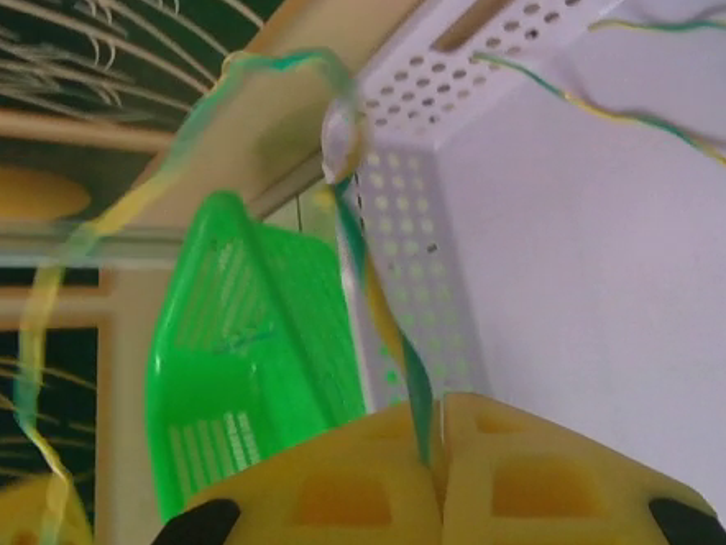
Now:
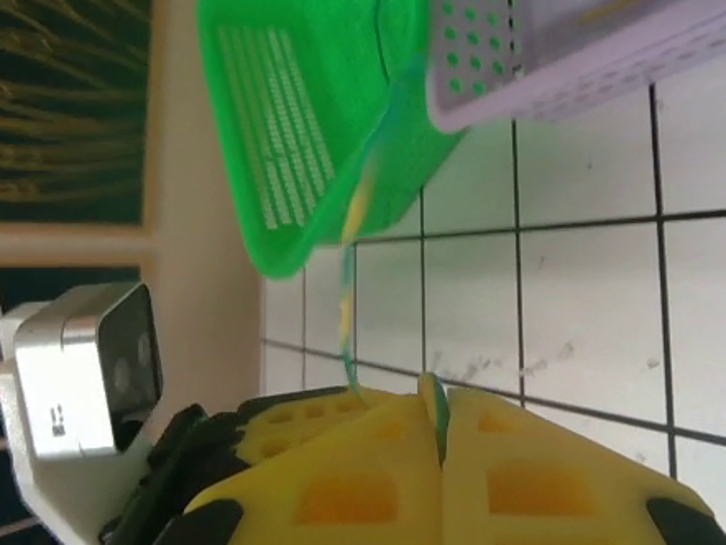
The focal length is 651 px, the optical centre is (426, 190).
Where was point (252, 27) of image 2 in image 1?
[207, 419]
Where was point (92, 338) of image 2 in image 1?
out of view
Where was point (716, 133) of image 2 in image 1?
out of view
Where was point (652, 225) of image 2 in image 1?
out of view
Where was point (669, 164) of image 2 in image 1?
out of view
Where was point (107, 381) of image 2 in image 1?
out of view
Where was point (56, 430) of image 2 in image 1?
out of view
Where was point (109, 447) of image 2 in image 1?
out of view
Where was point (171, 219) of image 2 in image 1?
out of view
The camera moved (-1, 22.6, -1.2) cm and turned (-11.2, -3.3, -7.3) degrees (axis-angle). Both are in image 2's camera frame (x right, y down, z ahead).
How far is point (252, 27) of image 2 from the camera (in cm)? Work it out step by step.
Match in image 1: (207, 419)
Lens distortion: small
With the camera's turn undone = (207, 419) rotated by (11.2, 3.3, 7.3) degrees = (239, 256)
Shift in y = 256 − 27 = 229 px
Pixels from centre = 256 − 190 = 66 px
Depth = (focal length × move down − pixels from centre × move ahead) ÷ shift = (651 × 22.6 − 66 × (-1.2)) ÷ 229 = (14712.6 − (-79.2)) ÷ 229 = 14791.8 ÷ 229 = 64.6 cm
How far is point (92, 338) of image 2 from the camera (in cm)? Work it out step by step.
Match in image 1: out of view, so can't triangulate
Depth ≈ 17.5 cm
